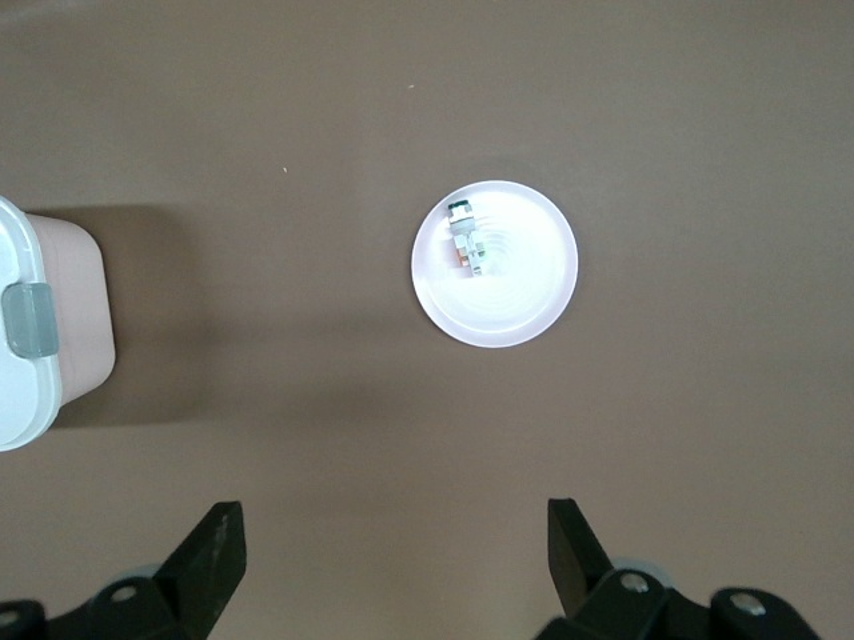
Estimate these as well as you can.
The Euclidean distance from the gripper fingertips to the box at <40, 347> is 43.5 cm.
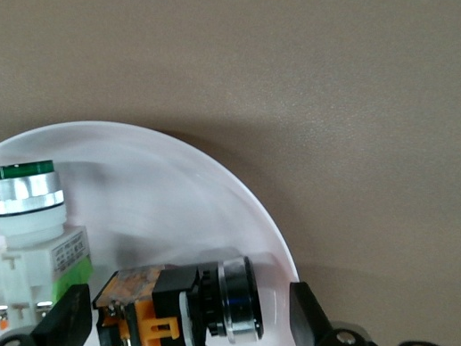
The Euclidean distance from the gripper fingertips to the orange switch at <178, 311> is 2.5 cm.
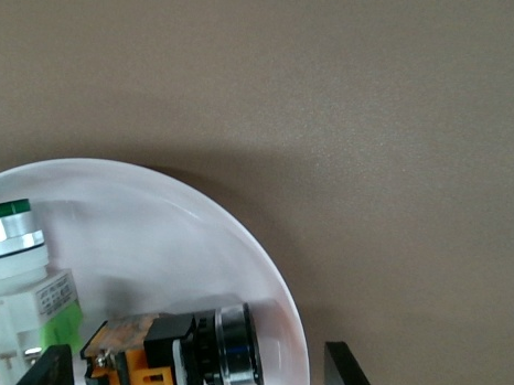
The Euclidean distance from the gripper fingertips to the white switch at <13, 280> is 7.7 cm.
